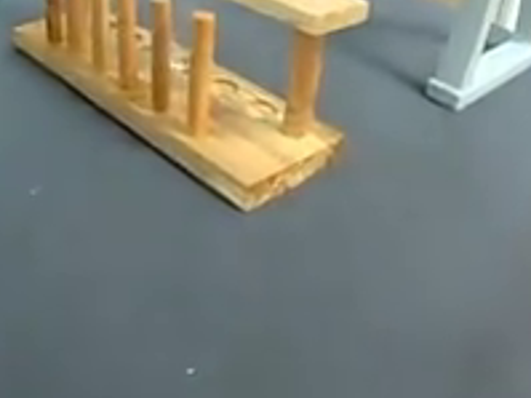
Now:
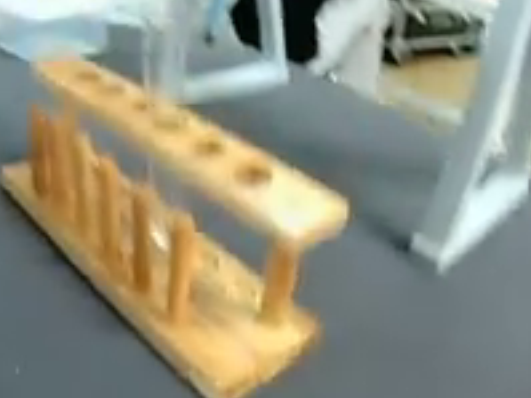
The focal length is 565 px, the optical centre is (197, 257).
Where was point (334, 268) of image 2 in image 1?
[354, 97]
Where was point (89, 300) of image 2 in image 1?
[107, 127]
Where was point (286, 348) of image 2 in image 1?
[312, 153]
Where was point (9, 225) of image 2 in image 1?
[23, 76]
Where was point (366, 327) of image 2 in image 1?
[390, 150]
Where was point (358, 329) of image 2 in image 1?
[382, 152]
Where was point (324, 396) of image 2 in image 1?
[351, 205]
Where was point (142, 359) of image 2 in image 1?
[163, 173]
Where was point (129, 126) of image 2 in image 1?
out of view
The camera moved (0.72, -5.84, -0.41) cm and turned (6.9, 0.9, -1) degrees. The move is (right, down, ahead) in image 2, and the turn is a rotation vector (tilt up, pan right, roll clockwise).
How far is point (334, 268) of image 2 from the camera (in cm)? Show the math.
In image 1: (354, 97)
Lens distortion: too large to triangulate
Depth ≈ 33.7 cm
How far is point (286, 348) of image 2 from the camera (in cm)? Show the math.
In image 1: (312, 153)
Lens distortion: small
Corrected for the turn = (312, 153) rotated by (-6.9, -0.9, 1) degrees = (302, 224)
Parallax in y = 224 − 348 = -124 px
Pixels from centre = 224 − 257 = -33 px
Depth = (focal length × move down − pixels from centre × move ahead) ÷ parallax = (565 × (-5.84) − (-33) × (-0.41)) ÷ (-124) = (-3299.6 − 13.53) ÷ (-124) = -3313.13 ÷ (-124) = 26.7 cm
